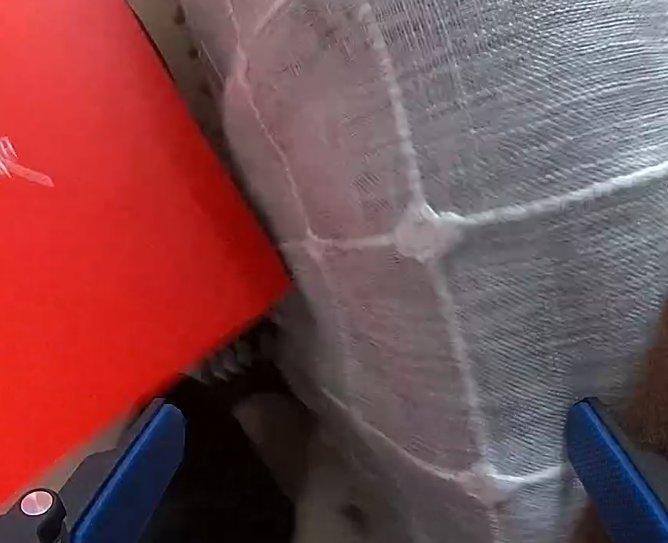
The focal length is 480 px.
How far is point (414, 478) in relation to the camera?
165 mm

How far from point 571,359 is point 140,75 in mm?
183

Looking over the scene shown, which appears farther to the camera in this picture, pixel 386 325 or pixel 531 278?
pixel 386 325

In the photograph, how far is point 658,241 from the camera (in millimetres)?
89

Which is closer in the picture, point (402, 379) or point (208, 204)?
point (402, 379)

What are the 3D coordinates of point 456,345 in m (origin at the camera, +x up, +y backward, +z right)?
(-0.019, -0.120, 0.032)

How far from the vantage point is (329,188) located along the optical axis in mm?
140

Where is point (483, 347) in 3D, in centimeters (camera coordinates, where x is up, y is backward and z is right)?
(-1.9, -11.5, 3.7)

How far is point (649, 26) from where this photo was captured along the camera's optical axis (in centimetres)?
8.1

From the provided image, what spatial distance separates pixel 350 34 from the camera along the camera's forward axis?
111mm

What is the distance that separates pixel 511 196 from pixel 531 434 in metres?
0.063

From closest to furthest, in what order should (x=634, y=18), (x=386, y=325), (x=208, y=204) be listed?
1. (x=634, y=18)
2. (x=386, y=325)
3. (x=208, y=204)

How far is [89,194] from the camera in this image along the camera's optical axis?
0.161 meters

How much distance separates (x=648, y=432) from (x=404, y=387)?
75 millimetres

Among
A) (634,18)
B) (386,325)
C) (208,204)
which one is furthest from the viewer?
(208,204)

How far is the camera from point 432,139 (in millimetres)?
106

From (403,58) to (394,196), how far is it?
0.035 metres

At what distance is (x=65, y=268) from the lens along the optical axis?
15.5 cm

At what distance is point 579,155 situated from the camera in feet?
0.294

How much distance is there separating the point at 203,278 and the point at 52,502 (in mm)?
115

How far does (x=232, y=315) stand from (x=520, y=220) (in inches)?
4.54

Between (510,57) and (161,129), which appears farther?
(161,129)

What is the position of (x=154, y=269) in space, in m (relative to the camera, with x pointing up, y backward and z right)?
(0.001, -0.168, -0.066)
